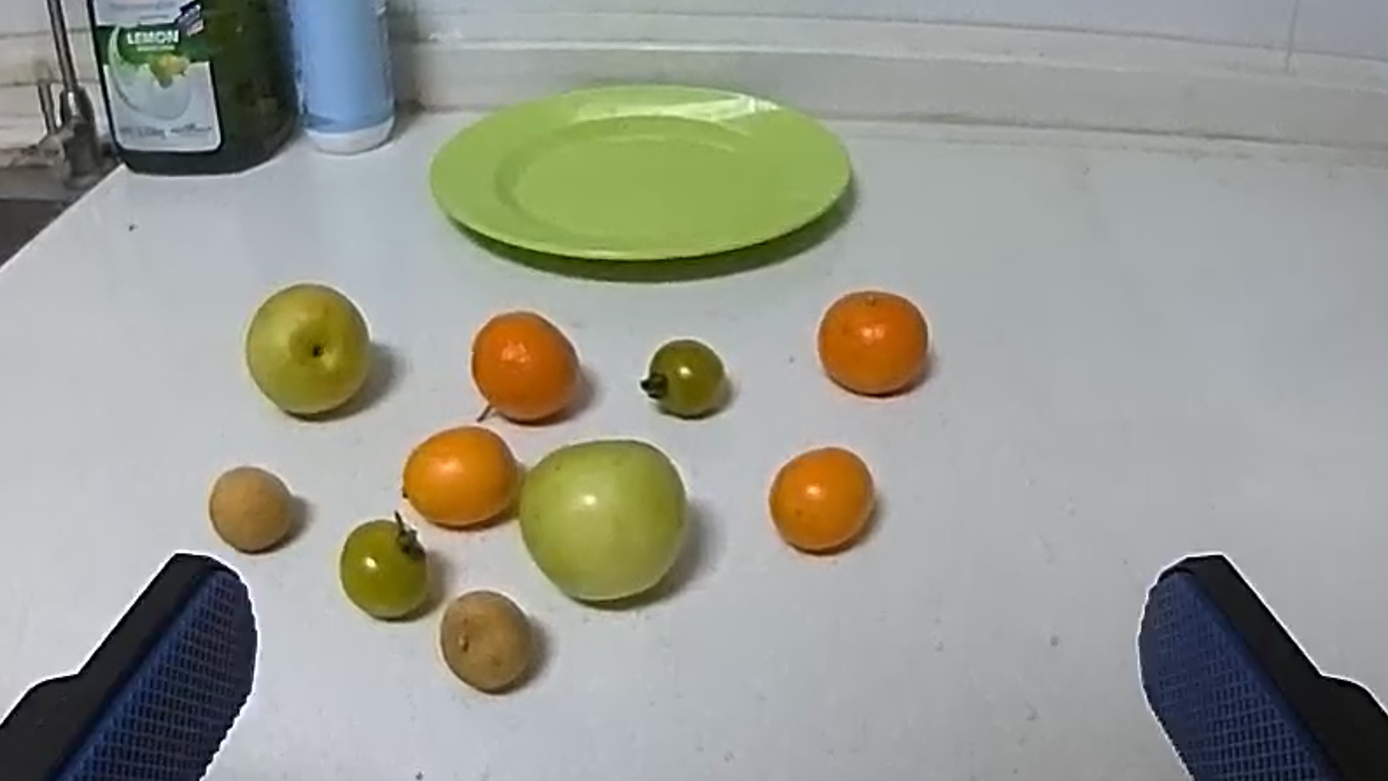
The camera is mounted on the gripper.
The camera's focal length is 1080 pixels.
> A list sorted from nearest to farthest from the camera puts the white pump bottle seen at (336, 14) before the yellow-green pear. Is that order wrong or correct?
wrong
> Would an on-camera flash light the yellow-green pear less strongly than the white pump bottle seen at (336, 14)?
no
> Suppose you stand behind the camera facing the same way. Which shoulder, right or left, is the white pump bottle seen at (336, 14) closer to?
left
